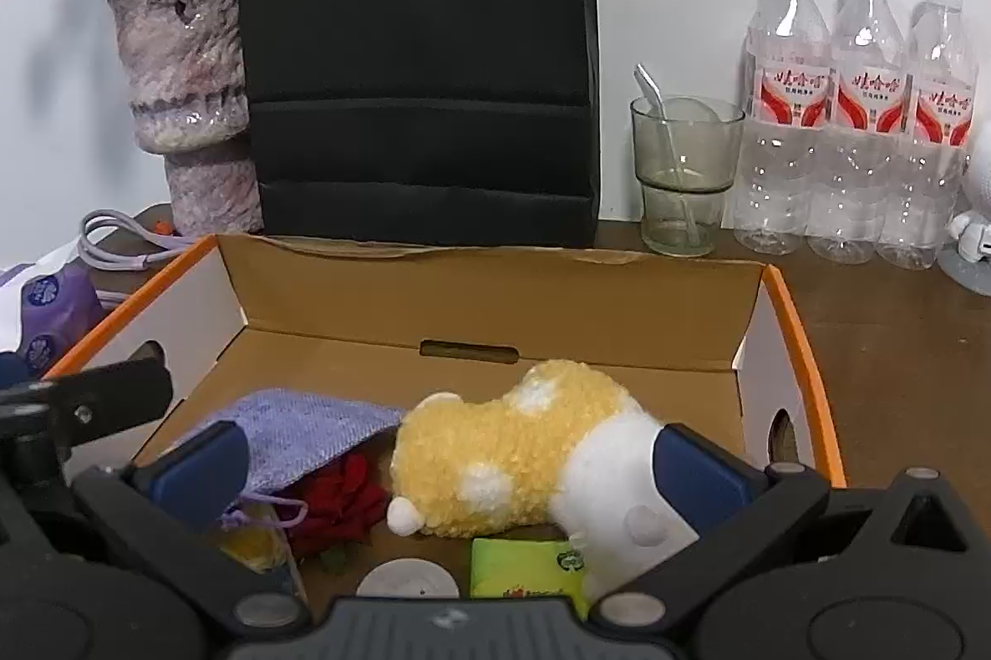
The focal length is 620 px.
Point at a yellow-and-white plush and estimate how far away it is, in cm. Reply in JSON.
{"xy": [471, 468], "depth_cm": 22.3}
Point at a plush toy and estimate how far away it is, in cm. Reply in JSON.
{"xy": [564, 449], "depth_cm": 22.1}
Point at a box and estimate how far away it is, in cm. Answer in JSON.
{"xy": [703, 340], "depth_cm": 31.7}
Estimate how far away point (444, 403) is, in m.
0.247
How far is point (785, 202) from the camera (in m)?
0.419
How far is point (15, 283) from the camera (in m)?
0.310
